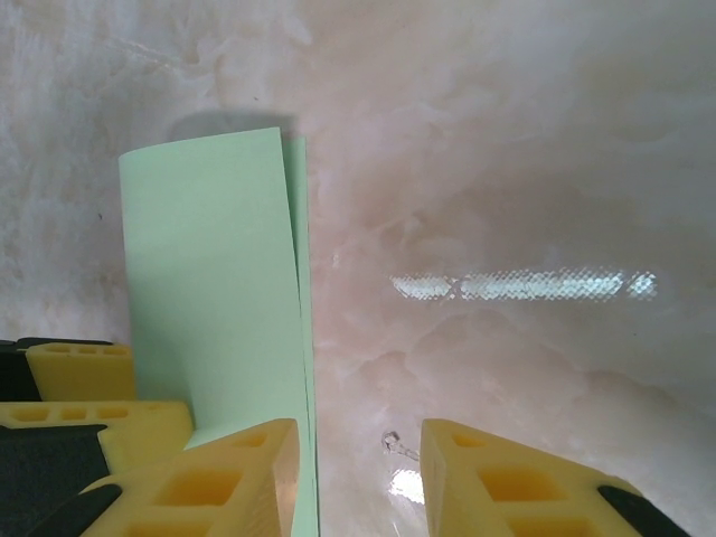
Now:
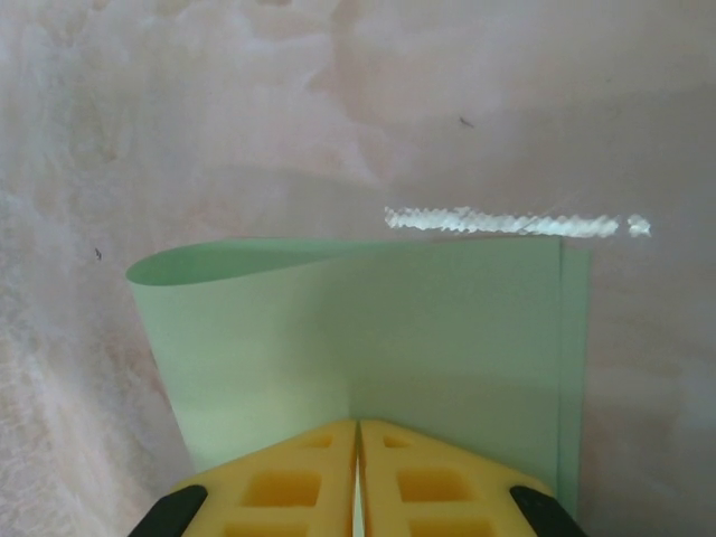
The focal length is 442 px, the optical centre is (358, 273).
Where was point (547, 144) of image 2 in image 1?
[278, 100]
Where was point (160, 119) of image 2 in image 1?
[141, 125]
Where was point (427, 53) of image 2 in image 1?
[244, 74]
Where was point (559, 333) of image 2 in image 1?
[287, 170]
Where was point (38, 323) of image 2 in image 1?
[51, 287]
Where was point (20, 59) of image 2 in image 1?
[62, 110]
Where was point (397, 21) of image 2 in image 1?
[234, 64]
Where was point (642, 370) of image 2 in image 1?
[309, 174]
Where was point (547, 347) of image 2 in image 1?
[284, 177]
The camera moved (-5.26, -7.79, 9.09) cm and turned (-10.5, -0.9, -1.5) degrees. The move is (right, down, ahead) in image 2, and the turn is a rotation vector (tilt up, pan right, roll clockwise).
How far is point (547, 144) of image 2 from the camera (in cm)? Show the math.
Same point in image 1: (278, 100)
Lens distortion: small
Without the rotation = (278, 100) rotated by (10.5, 0.9, 1.5) degrees = (284, -3)
Shift in x = 284 − 547 = -263 px
Pixels from centre = 284 − 358 = -74 px
Depth = (focal length × move right − pixels from centre × move ahead) ÷ shift = (442 × (-5.26) − (-74) × 9.09) ÷ (-263) = (-2324.92 − (-672.66)) ÷ (-263) = -1652.26 ÷ (-263) = 6.3 cm
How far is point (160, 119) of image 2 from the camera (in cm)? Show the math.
Same point in image 1: (141, 125)
Lens distortion: small
Without the rotation = (141, 125) rotated by (10.5, 0.9, 1.5) degrees = (137, 23)
Shift in y = 23 − 119 = -96 px
Pixels from centre = 23 − 273 = -250 px
Depth = (focal length × move down − pixels from centre × move ahead) ÷ shift = (442 × (-7.79) − (-250) × 9.09) ÷ (-96) = (-3443.18 − (-2272.5)) ÷ (-96) = -1170.68 ÷ (-96) = 12.2 cm
